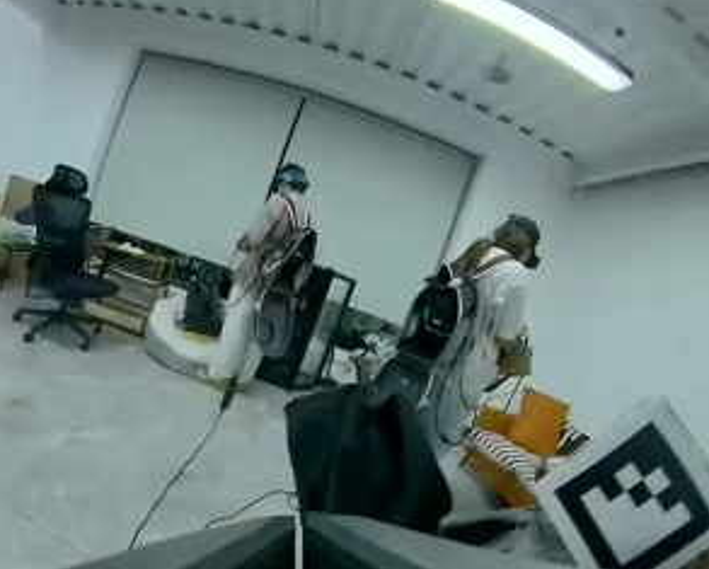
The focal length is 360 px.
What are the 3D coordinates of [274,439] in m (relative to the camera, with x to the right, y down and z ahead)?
(-0.451, 0.893, 1.952)

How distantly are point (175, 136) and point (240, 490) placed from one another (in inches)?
124.76

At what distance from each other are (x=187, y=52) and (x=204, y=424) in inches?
127.58

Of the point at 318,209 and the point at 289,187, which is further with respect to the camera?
the point at 318,209

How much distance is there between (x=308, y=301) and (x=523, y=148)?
2.501 metres

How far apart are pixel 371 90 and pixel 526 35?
1750mm

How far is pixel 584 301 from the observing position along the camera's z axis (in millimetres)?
2966

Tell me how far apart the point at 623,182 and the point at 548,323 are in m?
1.402

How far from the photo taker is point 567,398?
2.748 m

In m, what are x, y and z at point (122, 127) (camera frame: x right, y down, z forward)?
(-2.177, -1.619, 3.077)

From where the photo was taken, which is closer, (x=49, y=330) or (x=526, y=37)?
(x=526, y=37)

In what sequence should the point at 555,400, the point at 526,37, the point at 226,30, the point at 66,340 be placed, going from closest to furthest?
the point at 526,37 → the point at 66,340 → the point at 555,400 → the point at 226,30

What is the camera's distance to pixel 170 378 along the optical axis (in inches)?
85.01

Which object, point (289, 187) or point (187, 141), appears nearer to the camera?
point (289, 187)

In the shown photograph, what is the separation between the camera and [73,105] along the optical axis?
9.218 feet

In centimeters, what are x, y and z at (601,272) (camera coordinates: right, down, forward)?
(206.2, -15.5, 288.1)

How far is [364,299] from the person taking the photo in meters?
3.489

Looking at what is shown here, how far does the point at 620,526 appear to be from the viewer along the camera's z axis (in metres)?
0.116

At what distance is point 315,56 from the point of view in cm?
310.6

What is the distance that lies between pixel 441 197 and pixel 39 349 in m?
3.482

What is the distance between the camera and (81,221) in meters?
2.255

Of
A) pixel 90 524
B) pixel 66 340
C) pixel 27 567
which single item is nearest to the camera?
pixel 27 567

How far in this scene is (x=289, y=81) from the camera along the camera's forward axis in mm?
3112
